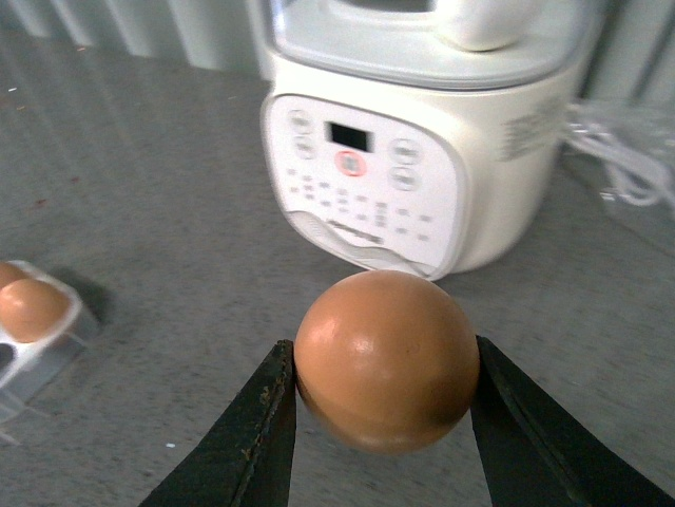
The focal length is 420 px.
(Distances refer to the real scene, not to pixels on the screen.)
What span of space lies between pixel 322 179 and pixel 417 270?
0.304ft

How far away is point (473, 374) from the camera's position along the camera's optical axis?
85 mm

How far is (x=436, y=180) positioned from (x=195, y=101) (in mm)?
482

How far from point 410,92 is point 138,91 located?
1.883ft

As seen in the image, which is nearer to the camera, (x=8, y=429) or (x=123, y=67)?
(x=8, y=429)

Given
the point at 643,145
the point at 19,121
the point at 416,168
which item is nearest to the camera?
the point at 416,168

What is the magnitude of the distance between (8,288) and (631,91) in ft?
1.802

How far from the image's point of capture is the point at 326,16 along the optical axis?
26.6 centimetres

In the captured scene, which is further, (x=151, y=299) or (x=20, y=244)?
(x=20, y=244)

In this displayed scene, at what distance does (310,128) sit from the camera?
26.4 cm

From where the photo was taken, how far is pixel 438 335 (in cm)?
8.5

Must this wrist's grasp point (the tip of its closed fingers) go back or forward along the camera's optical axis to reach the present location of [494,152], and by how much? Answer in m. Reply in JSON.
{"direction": "forward", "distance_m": 0.130}

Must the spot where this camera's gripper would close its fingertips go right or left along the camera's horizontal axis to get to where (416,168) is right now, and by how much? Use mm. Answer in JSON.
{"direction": "right", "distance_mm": 36}

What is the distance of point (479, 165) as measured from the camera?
9.07 inches

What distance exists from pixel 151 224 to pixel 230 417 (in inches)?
15.49

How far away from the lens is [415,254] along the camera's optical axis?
0.288 m

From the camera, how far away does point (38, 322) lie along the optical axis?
29.1cm

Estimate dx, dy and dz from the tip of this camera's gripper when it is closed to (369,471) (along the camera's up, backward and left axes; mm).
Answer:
(-103, -147, -11)

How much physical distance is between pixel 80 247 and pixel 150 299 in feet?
0.381

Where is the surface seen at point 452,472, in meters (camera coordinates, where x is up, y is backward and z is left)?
(-0.125, -0.243, -0.067)

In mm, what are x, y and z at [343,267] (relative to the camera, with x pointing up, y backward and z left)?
(-8, -358, -4)

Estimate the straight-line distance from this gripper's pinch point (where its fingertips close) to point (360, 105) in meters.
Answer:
0.172

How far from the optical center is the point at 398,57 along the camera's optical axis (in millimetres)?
226

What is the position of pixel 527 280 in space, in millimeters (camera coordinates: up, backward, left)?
(-17, -333, -151)

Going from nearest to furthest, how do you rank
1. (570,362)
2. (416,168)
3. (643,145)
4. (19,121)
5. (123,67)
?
(416,168) < (570,362) < (643,145) < (19,121) < (123,67)

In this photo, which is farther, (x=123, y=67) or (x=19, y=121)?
(x=123, y=67)

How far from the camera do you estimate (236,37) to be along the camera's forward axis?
60.9 centimetres
